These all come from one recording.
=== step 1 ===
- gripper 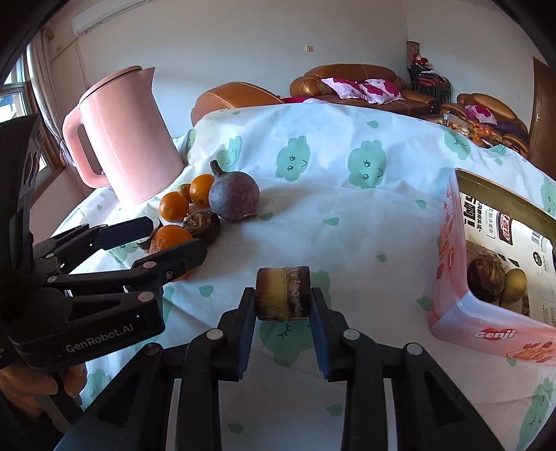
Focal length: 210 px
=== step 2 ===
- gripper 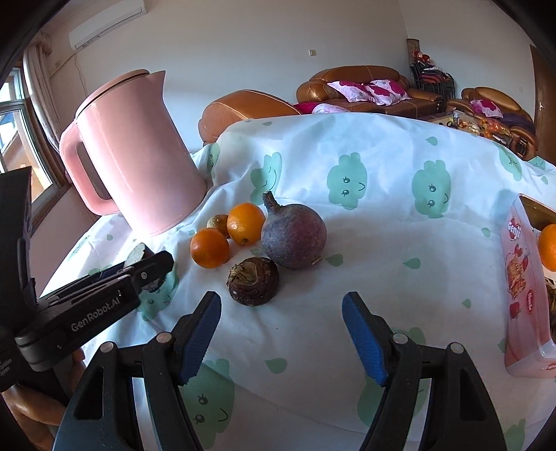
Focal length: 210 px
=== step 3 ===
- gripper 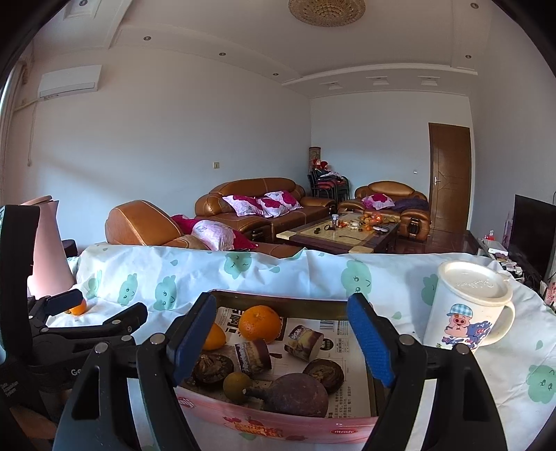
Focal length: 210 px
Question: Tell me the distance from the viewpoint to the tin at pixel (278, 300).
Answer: Around 9.7 inches

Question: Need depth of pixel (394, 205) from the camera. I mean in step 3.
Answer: Around 120.8 inches

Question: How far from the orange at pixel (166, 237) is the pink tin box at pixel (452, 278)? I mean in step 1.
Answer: Around 7.8 inches

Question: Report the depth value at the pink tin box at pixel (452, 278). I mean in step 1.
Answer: Around 3.6 inches

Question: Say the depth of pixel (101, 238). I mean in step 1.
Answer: Around 4.9 inches

